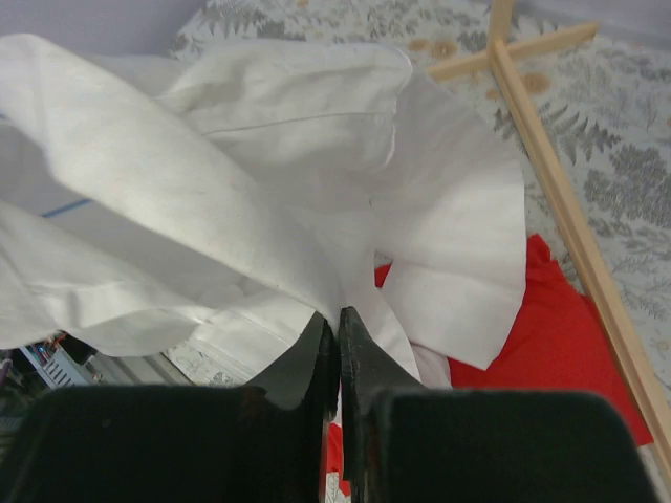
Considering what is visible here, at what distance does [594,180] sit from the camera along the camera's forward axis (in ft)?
1.622

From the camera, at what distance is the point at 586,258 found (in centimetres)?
42.7

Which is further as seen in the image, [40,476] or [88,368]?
[88,368]

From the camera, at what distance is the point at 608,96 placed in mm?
532

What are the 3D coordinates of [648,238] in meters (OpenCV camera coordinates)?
(0.347, -0.020, 0.455)

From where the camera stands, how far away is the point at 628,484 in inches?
1.15

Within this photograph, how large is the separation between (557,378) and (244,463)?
44.8 cm

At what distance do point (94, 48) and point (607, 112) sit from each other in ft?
2.740

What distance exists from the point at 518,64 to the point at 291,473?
0.665m

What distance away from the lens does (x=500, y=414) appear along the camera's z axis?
3.2 centimetres

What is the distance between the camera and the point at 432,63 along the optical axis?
617 millimetres

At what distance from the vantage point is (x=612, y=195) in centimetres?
48.3

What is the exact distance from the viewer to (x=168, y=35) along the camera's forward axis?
2.660 feet

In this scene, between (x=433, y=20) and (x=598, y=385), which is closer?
(x=598, y=385)

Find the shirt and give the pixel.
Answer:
[262,199]

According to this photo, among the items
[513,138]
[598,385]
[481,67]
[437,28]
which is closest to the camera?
[598,385]

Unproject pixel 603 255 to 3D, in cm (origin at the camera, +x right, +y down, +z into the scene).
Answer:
(29.8, -0.1, 45.9)

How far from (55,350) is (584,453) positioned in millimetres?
695
